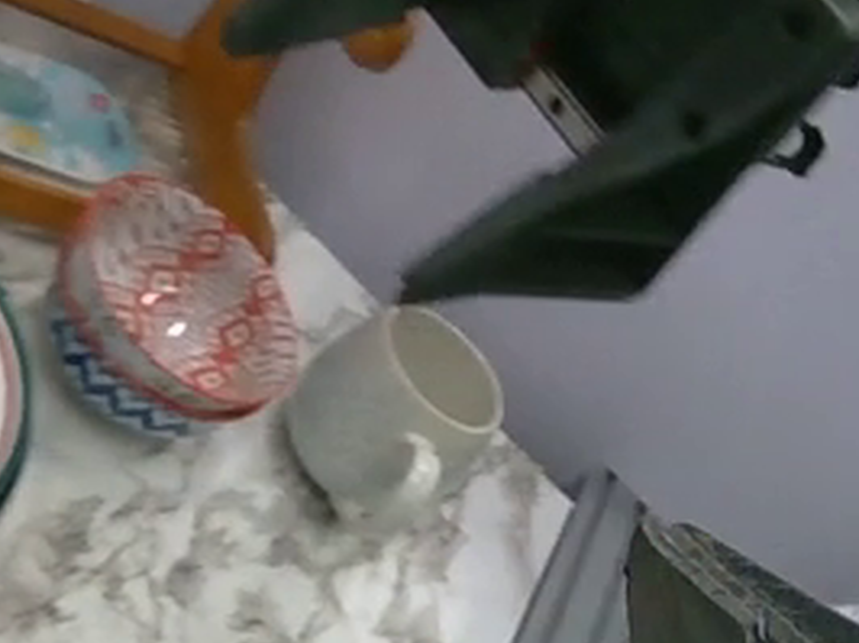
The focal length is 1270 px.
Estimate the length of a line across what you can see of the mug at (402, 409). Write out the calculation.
Actual size ≈ 11.2 cm
Edges: (305, 474), (483, 356)
Apparent size = √((483 - 305)² + (474 - 356)²) = 214 px
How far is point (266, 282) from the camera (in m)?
0.602
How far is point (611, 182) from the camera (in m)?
0.306
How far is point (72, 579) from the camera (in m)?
0.515
